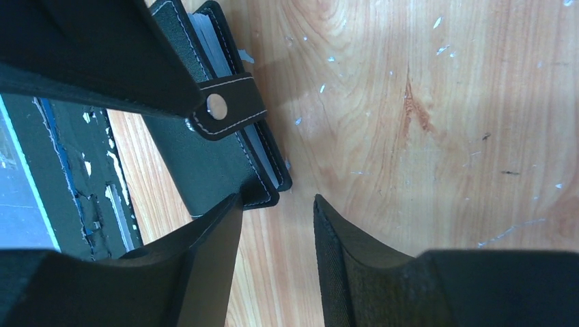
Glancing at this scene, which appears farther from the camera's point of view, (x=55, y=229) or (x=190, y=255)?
(x=55, y=229)

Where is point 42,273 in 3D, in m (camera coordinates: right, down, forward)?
(-0.028, 0.013, 0.033)

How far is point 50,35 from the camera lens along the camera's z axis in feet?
0.212

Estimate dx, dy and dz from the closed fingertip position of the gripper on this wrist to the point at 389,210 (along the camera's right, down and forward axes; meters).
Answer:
(0.058, 0.005, 0.001)

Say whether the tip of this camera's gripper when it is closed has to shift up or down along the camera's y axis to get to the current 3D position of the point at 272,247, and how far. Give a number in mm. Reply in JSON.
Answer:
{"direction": "down", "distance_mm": 35}

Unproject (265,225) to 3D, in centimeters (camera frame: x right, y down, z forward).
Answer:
(-1.3, 4.0, 18.4)

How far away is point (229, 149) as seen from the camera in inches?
5.56

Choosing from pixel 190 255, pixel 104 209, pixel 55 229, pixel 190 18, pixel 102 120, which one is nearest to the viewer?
pixel 190 255

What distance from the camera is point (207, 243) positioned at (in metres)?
0.085

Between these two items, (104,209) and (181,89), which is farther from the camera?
(104,209)

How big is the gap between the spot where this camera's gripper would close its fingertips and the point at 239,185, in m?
0.019

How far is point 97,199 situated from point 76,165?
3.3 centimetres

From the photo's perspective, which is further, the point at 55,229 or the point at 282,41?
the point at 55,229

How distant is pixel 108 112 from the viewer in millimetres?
208

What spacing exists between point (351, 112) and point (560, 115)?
3.13 inches

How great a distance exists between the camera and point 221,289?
101mm

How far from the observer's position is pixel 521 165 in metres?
0.121

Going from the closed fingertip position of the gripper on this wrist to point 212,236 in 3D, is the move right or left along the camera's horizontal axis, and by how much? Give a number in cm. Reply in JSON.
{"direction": "left", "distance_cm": 1.7}

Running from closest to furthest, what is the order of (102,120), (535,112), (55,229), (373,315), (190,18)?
(373,315) → (535,112) → (190,18) → (102,120) → (55,229)

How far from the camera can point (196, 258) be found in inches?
2.95

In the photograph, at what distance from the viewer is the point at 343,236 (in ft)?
0.292

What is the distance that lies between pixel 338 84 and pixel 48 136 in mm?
246

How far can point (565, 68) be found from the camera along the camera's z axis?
0.349 ft

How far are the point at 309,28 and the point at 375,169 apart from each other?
0.244 feet

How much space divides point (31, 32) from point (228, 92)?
6.6cm

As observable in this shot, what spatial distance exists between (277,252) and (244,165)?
75 millimetres

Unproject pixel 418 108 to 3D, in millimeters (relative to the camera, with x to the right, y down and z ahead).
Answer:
(58, -24, 130)
